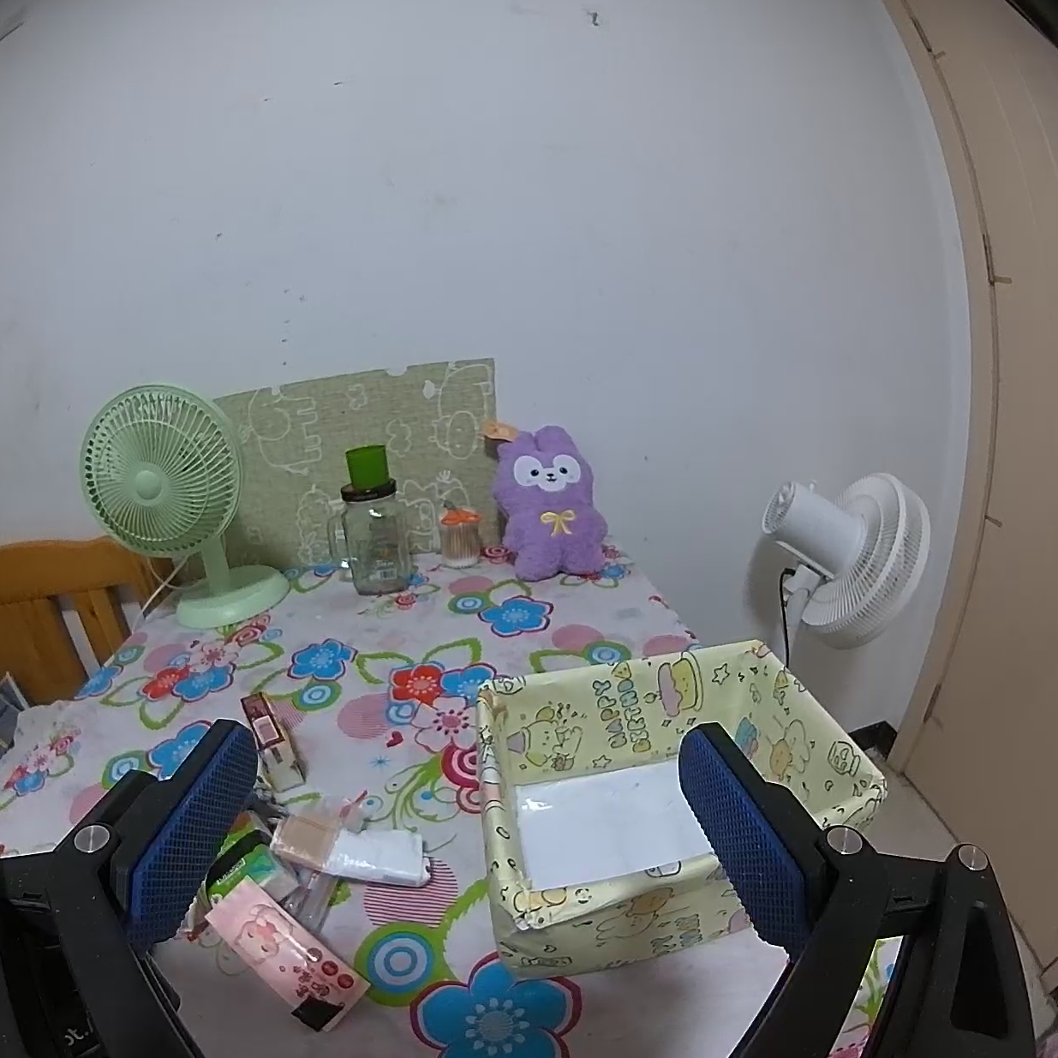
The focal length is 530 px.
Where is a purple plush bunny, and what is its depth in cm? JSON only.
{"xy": [545, 484], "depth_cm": 66.7}
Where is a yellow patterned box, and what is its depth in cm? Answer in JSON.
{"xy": [621, 716], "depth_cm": 31.7}
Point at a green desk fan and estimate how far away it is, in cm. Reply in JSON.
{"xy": [159, 453], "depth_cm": 50.2}
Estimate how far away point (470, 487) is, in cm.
77.2
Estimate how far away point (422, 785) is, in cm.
36.4
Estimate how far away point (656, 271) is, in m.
0.652
